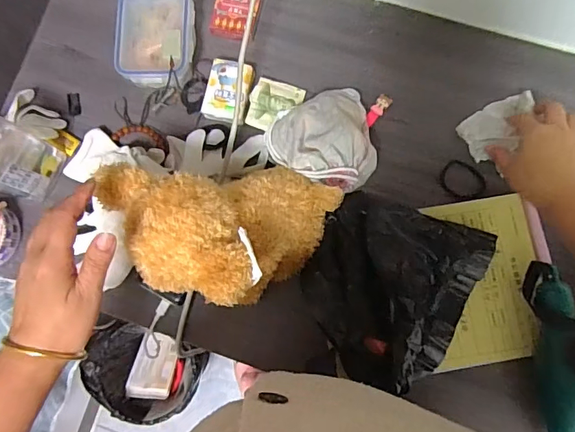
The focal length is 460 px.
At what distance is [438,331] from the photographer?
0.53 metres

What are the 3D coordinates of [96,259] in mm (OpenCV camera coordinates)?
(-145, 33, 345)

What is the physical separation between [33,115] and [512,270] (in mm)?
642

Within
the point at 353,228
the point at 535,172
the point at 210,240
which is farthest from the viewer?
the point at 353,228

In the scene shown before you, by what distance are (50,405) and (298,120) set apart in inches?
35.19

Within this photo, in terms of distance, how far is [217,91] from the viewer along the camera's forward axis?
0.59 metres

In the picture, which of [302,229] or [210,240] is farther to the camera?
[302,229]

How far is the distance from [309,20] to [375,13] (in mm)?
92

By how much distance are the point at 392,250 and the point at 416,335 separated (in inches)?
3.73

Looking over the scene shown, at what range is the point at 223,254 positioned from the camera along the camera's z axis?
389mm

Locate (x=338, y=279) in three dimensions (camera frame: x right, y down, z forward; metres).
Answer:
(0.060, 0.075, 0.537)

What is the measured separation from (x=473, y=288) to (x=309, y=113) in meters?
0.29

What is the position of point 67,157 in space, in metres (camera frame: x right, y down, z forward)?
(-0.292, -0.078, 0.608)

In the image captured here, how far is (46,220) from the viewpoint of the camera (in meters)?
0.36

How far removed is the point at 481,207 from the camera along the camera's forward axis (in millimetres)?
563

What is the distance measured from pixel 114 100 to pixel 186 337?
1.091 feet

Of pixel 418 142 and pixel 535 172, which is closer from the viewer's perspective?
pixel 535 172

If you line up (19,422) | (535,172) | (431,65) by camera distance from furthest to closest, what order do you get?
1. (431,65)
2. (535,172)
3. (19,422)

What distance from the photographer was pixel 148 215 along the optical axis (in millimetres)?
391

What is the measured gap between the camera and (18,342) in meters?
0.34

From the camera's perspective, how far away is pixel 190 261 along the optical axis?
0.39 m

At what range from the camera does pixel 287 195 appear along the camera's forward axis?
497 mm

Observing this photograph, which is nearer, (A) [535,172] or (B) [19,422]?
(B) [19,422]
